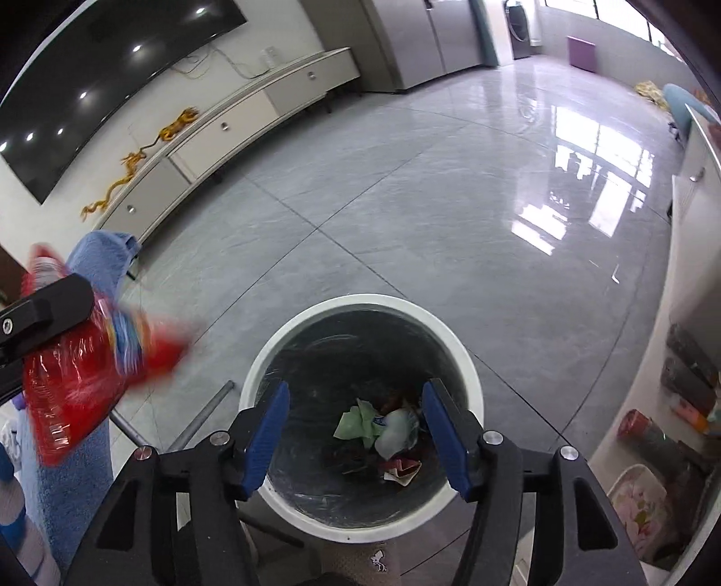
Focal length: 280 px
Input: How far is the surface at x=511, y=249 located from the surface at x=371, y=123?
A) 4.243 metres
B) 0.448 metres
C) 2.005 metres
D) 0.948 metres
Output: D) 0.948 metres
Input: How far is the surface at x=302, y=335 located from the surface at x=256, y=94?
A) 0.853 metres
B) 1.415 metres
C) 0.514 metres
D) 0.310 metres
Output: B) 1.415 metres
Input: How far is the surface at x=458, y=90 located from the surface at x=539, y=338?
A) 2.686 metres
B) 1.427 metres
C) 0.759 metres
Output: B) 1.427 metres
